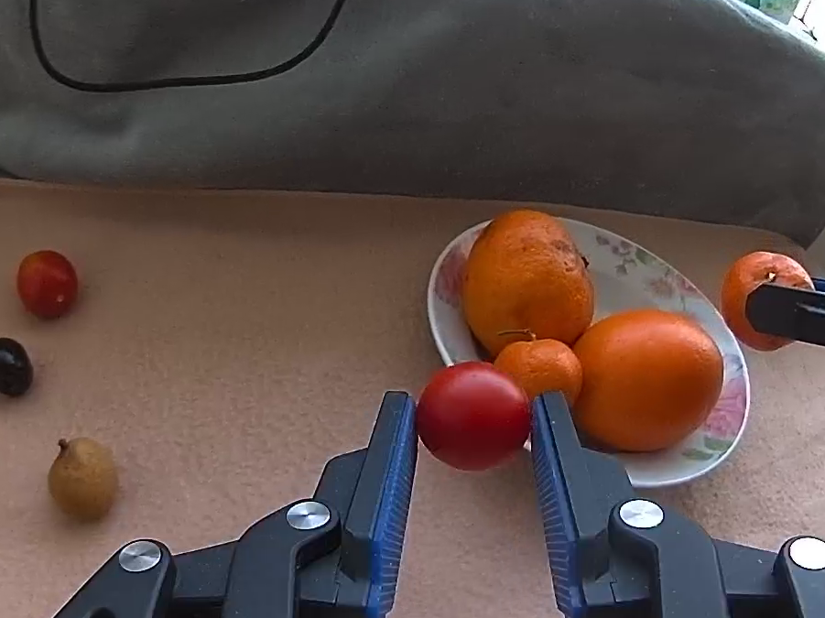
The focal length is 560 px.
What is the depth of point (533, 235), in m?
0.25
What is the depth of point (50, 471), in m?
0.15
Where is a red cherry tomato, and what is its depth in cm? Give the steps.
Pixel: (472, 417)
Edge pixels: (427, 385), (519, 448)
Apparent span = sqrt((519 - 427)^2 + (448 - 385)^2) = 112 px
Real span: about 2.4 cm
Distance = focal length * real span / apparent span = 560 * 2.4 / 112 = 12.0 cm
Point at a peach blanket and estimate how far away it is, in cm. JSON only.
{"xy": [233, 342], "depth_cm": 23.8}
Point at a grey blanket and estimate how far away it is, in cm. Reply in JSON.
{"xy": [503, 53], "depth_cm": 28.0}
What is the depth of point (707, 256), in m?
0.41
